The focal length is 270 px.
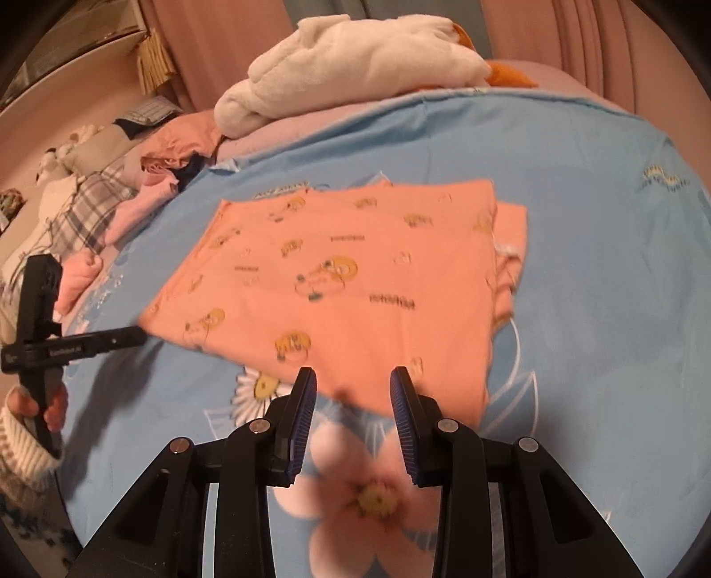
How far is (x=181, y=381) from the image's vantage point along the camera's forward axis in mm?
196

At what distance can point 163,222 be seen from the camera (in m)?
0.505

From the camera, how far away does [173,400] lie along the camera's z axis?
185 mm

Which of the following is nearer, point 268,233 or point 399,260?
point 399,260

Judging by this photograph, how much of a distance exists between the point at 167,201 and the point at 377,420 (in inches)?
28.33

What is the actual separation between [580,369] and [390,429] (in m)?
0.120

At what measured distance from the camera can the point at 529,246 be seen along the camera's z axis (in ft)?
0.623

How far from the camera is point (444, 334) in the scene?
0.520ft

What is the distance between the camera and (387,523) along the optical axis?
102mm

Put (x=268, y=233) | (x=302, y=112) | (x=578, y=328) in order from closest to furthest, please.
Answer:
(x=578, y=328) → (x=268, y=233) → (x=302, y=112)

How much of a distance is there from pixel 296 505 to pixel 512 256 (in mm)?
222

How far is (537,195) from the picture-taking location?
225mm

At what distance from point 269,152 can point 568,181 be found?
1.602 feet

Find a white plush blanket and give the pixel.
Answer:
(356, 58)

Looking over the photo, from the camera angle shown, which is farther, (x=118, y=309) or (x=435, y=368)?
(x=118, y=309)

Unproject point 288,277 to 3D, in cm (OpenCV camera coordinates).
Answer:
(-5.5, -2.3, 22.4)

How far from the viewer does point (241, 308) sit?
21.3 centimetres

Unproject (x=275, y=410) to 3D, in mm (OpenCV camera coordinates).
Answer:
(-27, 36, 86)
